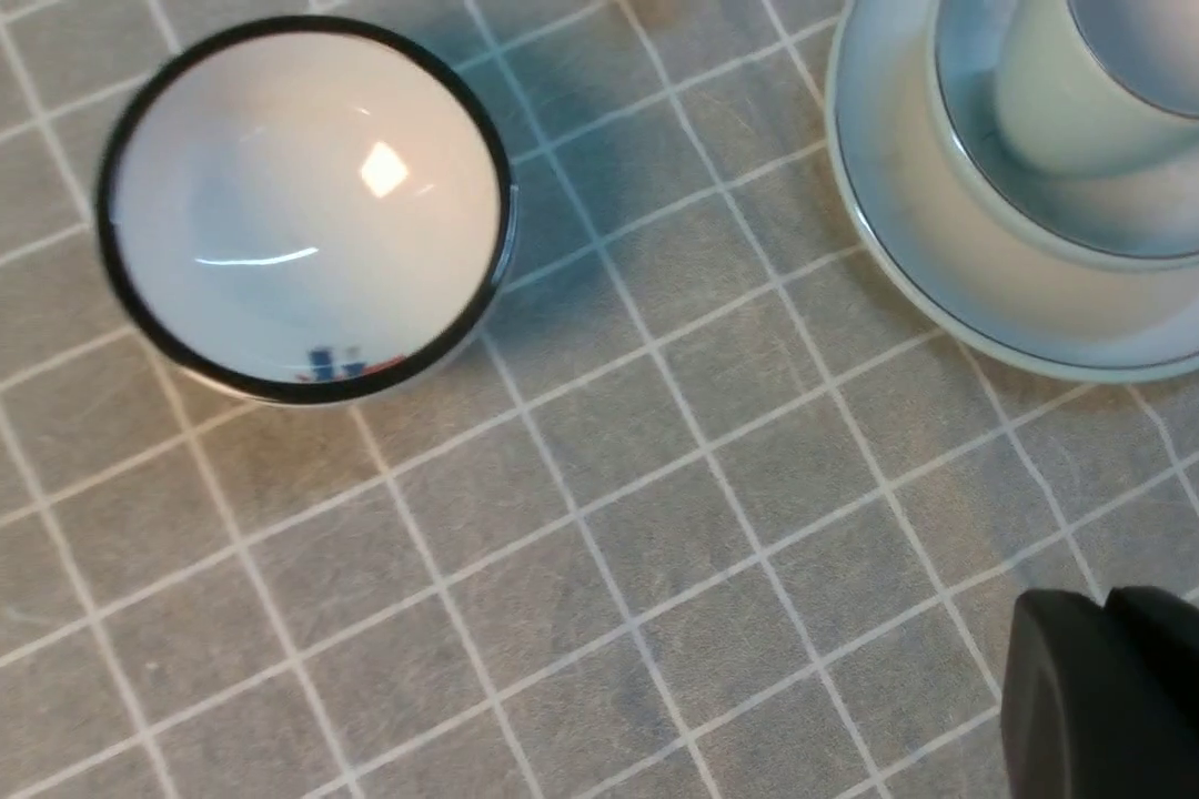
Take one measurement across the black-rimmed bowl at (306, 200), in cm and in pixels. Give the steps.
Actual size: about 11.1 cm
Edges: (94, 210), (512, 210)
Size in pixels = 512 - 94 = 418 px
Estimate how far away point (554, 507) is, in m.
0.324
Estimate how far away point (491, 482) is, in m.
0.323
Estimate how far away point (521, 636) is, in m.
0.316
